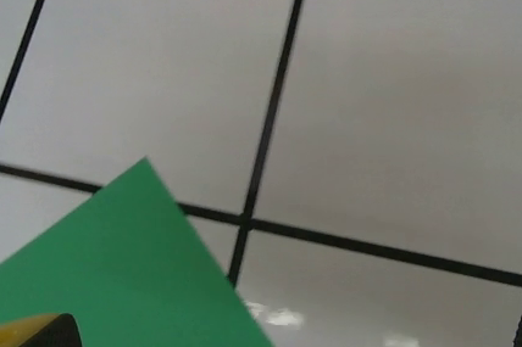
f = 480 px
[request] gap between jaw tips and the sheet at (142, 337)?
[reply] Roughly 0.080 m.
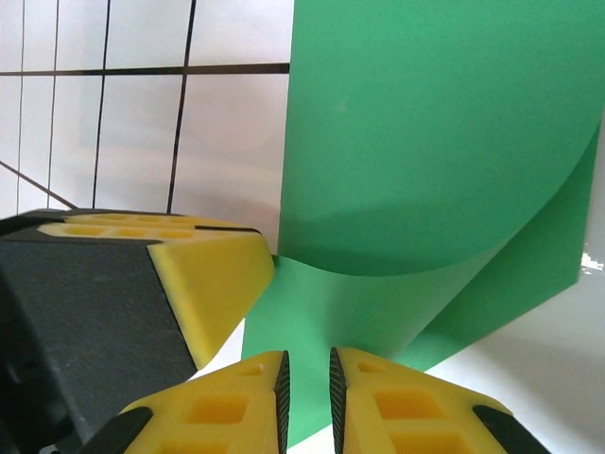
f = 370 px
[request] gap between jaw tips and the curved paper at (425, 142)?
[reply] Roughly 0.069 m.
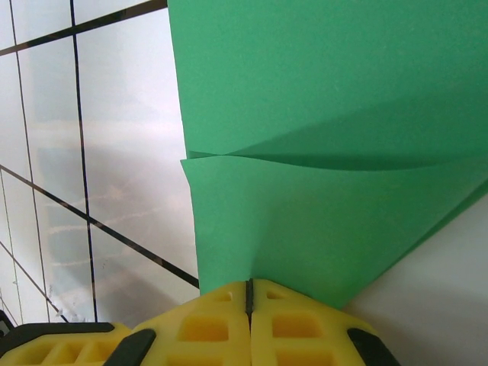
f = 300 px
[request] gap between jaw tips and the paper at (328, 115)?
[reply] Roughly 0.059 m.
